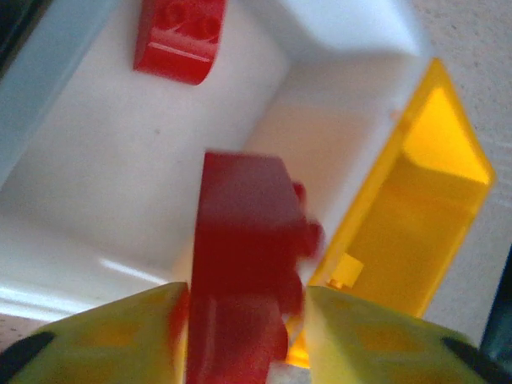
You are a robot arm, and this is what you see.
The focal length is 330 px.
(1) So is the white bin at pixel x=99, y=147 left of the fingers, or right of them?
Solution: left
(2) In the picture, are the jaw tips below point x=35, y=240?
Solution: yes
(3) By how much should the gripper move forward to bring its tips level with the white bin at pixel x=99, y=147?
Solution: about 7.1 centimeters
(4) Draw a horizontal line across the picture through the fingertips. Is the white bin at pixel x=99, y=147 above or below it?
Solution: above
